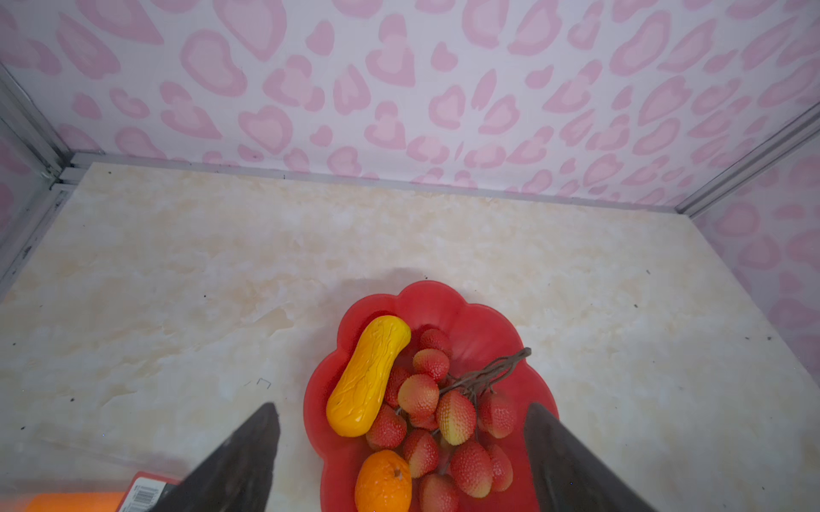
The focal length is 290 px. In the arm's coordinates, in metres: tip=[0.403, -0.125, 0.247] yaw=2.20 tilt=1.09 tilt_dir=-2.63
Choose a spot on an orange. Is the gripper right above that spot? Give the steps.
Orange: pixel (382, 482)
Where the gripper would land: (347, 454)
Gap right in the picture ≈ 0.029 m
Gap up in the picture ≈ -0.020 m
Picture right, in the arm's axes = (cos(yaw), sin(yaw)) = (cos(2.20), sin(2.20)) = (-0.589, 0.808)
Picture up, in the arm's axes = (-sin(yaw), cos(yaw)) = (-0.808, -0.589)
Move = gap right * picture right + gap up * picture up = 0.029 * (-0.589, 0.808) + (-0.020) * (-0.808, -0.589) = (-0.001, 0.035) m
Target = tip + move = (0.403, -0.125) + (-0.001, 0.035) = (0.402, -0.090) m
Length of the move = sqrt((-0.001)^2 + 0.035^2) = 0.035 m
Lined up (within 0.02 m)? 0.035 >= 0.02, so no
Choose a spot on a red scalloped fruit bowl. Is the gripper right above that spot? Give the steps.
Red scalloped fruit bowl: pixel (428, 304)
Where the gripper would land: (347, 454)
Gap right in the picture ≈ 0.084 m
Gap up in the picture ≈ 0.142 m
Picture right, in the arm's axes = (cos(yaw), sin(yaw)) = (cos(2.20), sin(2.20)) = (-0.589, 0.808)
Picture up, in the arm's axes = (-sin(yaw), cos(yaw)) = (-0.808, -0.589)
Move = gap right * picture right + gap up * picture up = 0.084 * (-0.589, 0.808) + 0.142 * (-0.808, -0.589) = (-0.164, -0.016) m
Target = tip + move = (0.403, -0.125) + (-0.164, -0.016) = (0.239, -0.141) m
Length of the move = sqrt((-0.164)^2 + (-0.016)^2) = 0.165 m
Lined up (within 0.02 m)? 0.165 >= 0.02, so no
